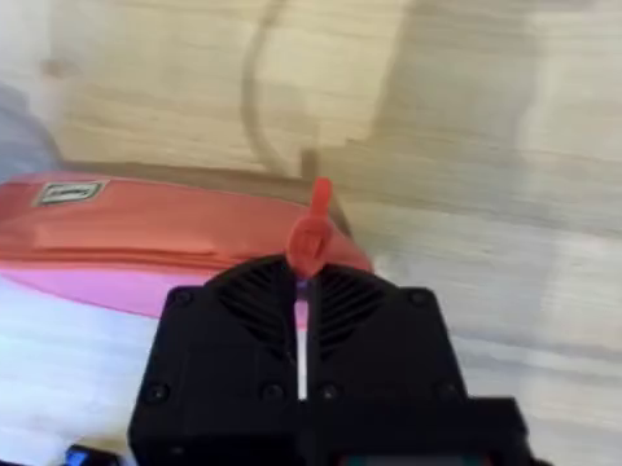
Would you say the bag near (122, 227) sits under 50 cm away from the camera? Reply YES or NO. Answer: YES
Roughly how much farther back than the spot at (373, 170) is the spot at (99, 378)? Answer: 9.5 cm more distance.
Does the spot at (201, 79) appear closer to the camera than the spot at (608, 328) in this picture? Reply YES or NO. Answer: YES
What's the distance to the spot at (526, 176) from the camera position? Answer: Maybe 27.7 cm.
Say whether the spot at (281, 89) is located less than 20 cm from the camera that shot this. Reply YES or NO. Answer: NO
